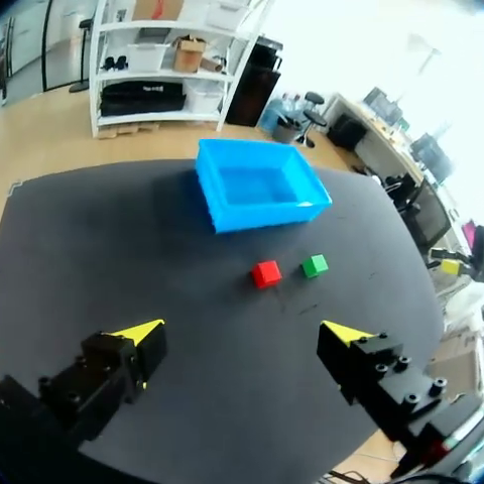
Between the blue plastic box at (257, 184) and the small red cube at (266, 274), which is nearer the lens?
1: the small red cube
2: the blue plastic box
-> 1
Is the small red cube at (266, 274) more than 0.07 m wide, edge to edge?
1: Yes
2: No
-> 2
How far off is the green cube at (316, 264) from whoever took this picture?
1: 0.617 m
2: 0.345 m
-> 2
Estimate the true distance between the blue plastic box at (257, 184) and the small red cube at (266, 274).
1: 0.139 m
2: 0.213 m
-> 2
